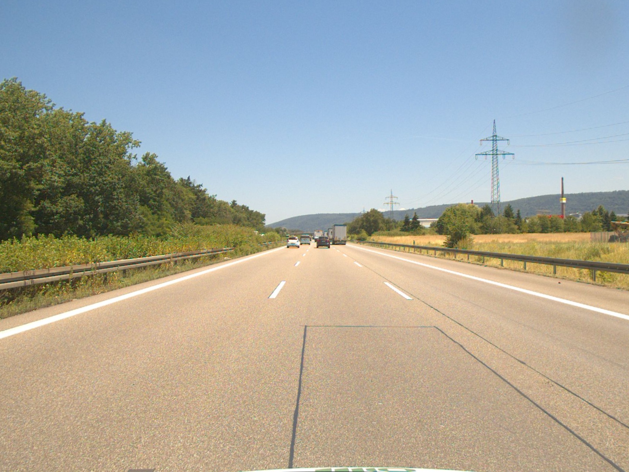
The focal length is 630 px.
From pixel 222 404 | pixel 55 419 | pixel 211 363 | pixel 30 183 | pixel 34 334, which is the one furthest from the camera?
pixel 30 183

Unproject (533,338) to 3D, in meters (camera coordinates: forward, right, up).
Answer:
(9.92, 3.46, -1.53)

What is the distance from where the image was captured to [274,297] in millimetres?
15938

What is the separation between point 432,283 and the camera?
69.5ft

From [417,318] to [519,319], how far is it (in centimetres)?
192

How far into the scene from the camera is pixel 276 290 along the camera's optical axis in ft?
59.0

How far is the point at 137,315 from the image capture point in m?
12.4

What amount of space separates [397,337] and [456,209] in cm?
5361

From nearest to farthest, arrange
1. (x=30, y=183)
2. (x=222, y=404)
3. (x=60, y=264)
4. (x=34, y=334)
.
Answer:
(x=222, y=404) < (x=34, y=334) < (x=60, y=264) < (x=30, y=183)

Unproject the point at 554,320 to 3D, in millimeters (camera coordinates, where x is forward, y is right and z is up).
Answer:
(11823, 4522, -1519)

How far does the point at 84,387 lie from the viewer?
21.3 feet

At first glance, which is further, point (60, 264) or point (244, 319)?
point (60, 264)

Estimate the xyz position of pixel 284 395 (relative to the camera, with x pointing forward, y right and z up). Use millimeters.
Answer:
(6210, -292, -1485)

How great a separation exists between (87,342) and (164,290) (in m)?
8.83

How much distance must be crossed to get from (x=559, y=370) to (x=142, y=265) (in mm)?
17729

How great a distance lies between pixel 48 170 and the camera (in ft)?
199

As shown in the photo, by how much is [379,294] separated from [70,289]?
7.86 meters

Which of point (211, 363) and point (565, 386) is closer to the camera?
point (565, 386)

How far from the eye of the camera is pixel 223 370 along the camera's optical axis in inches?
287

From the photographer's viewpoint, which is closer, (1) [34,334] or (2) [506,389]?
(2) [506,389]

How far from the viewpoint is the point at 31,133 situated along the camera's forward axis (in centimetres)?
6085

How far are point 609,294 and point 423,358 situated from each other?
452 inches

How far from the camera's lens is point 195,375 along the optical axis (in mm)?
7080
